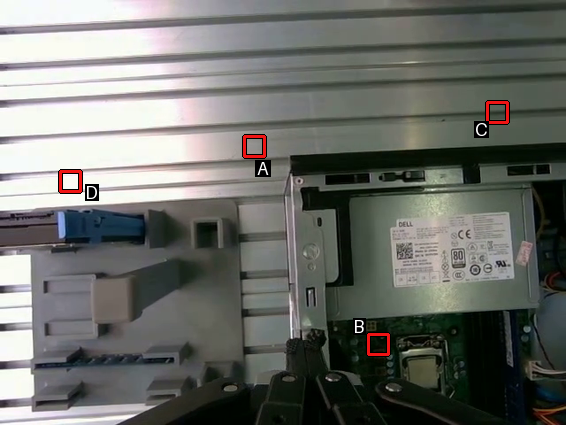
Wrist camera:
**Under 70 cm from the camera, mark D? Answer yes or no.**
yes

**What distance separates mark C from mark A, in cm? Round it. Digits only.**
27

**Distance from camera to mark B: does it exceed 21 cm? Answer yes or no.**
yes

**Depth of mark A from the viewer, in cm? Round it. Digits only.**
38

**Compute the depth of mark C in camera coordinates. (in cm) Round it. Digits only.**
38

